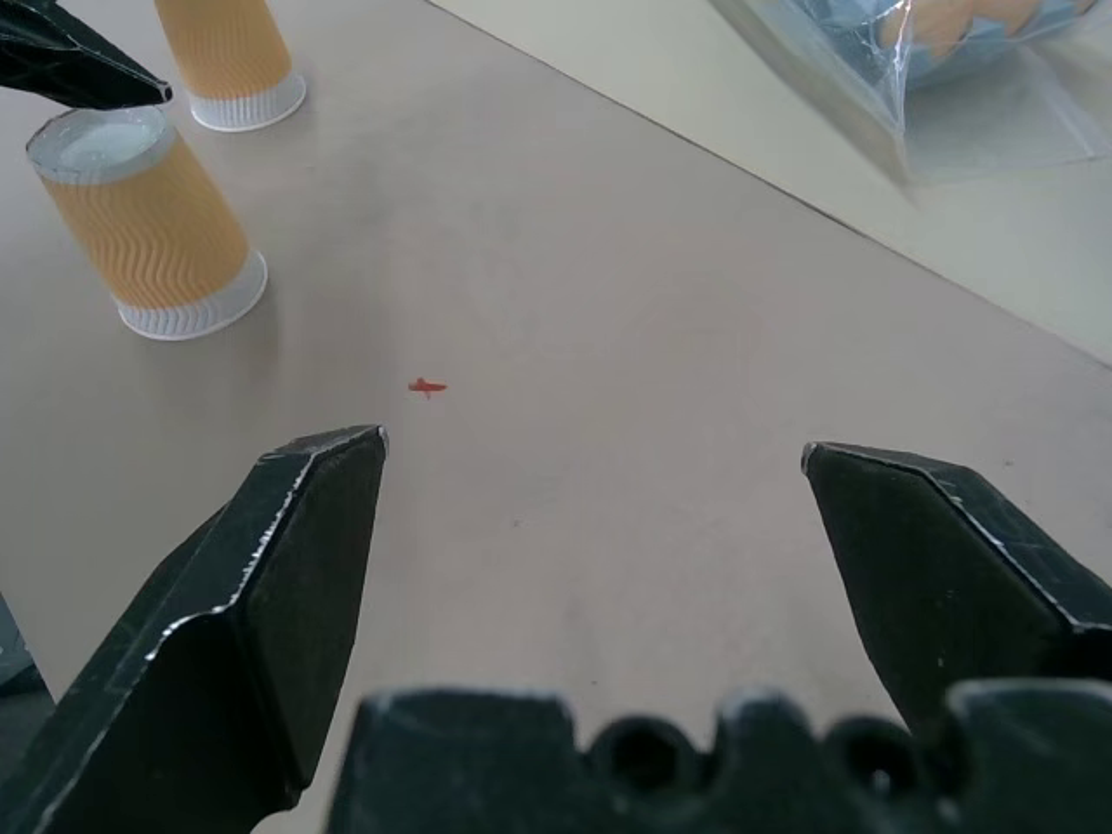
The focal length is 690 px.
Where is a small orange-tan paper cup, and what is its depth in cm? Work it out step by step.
Location: (164, 238)
Opposite edges: (87, 253), (210, 181)
Apparent size = √((210 - 87)² + (253 - 181)²) = 143 px
True size ≈ 6.0 cm
Depth = focal length · true size / apparent size = 690 · 6.0 / 143 = 29.0 cm
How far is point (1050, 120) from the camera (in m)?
0.41
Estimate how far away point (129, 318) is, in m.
0.32
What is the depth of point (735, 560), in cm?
25.5
